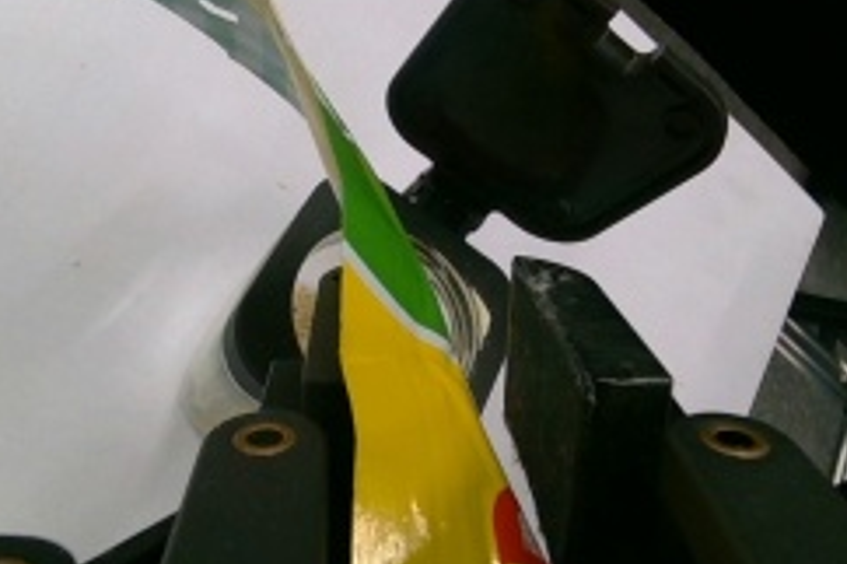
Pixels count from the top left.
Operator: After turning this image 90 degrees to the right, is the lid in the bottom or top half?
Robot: bottom
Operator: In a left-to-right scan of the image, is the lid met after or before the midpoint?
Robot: after
